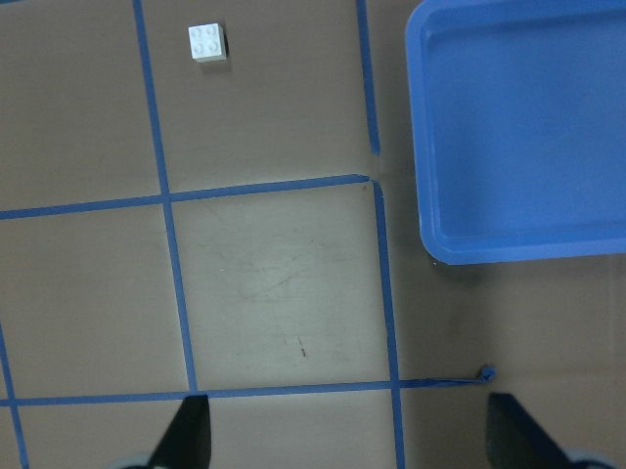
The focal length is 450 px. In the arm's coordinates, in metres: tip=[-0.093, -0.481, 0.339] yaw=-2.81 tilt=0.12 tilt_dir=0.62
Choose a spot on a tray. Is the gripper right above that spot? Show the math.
Tray: at (518, 82)
Where the gripper would land: (363, 243)
Gap right in the image ≈ 0.158 m
Gap up in the image ≈ 0.169 m
Image right, in the arm's axes = (cos(yaw), sin(yaw)) = (cos(-2.81), sin(-2.81)) = (-0.946, -0.326)
Image up, in the arm's axes = (-sin(yaw), cos(yaw)) = (0.326, -0.946)
Move = gap right × image right + gap up × image up = 0.158 × (-0.946, -0.326) + 0.169 × (0.326, -0.946) = (-0.094, -0.211) m
New position = tip + move = (-0.093, -0.481) + (-0.094, -0.211) = (-0.187, -0.692) m
Distance to move = √((-0.094)² + (-0.211)²) = 0.231 m
Lined up (within 0.02 m)? 0.231 ≥ 0.02, so no
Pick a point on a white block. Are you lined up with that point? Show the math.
White block: at (207, 43)
Where the gripper would land: (363, 243)
Gap right in the image ≈ -0.166 m
Gap up in the image ≈ 0.218 m
Image right, in the arm's axes = (cos(yaw), sin(yaw)) = (cos(-2.81), sin(-2.81)) = (-0.946, -0.326)
Image up, in the arm's axes = (-sin(yaw), cos(yaw)) = (0.326, -0.946)
Move = gap right × image right + gap up × image up = -0.166 × (-0.946, -0.326) + 0.218 × (0.326, -0.946) = (0.228, -0.152) m
New position = tip + move = (-0.093, -0.481) + (0.228, -0.152) = (0.135, -0.633) m
Distance to move = √(0.228² + (-0.152)²) = 0.274 m
Lined up (within 0.02 m)? 0.274 ≥ 0.02, so no
